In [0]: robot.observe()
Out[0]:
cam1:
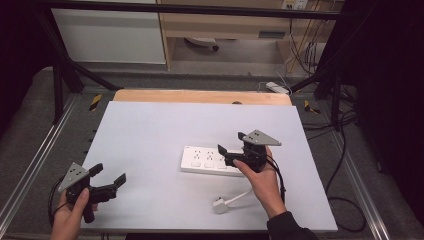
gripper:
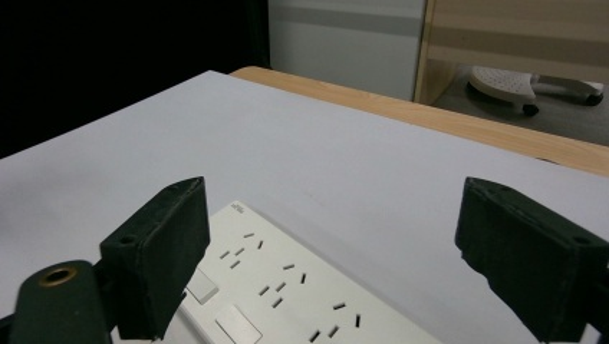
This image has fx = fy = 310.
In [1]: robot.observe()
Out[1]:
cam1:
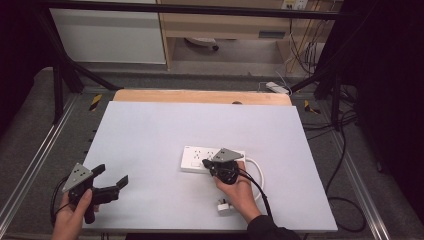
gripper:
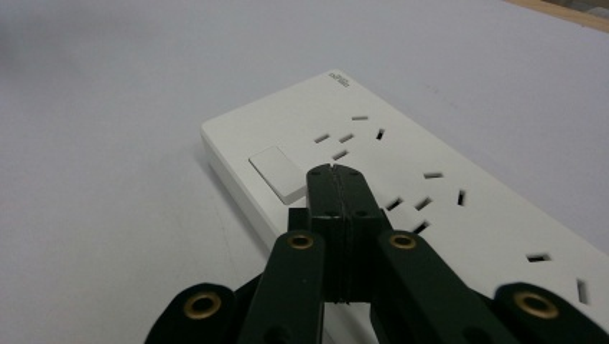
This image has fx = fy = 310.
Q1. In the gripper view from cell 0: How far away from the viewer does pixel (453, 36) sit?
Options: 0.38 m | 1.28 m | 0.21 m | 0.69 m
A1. 1.28 m

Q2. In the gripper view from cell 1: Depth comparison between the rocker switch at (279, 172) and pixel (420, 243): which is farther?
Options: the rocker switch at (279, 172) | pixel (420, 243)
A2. the rocker switch at (279, 172)

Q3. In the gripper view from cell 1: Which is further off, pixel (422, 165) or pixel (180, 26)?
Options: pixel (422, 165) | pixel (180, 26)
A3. pixel (180, 26)

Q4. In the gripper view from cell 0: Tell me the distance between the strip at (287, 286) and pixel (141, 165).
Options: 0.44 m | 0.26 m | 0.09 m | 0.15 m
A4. 0.26 m

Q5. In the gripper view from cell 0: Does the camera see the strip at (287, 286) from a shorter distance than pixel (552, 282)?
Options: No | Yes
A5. No

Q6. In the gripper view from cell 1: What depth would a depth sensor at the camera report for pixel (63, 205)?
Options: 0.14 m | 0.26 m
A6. 0.14 m

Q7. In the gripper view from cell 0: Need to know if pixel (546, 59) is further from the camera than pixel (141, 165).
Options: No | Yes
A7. Yes

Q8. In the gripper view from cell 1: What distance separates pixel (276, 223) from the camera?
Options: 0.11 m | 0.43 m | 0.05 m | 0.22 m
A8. 0.11 m

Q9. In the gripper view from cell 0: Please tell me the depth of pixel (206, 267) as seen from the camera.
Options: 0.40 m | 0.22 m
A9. 0.22 m

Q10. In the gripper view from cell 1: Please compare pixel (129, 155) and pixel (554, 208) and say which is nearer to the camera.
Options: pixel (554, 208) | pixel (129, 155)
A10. pixel (554, 208)

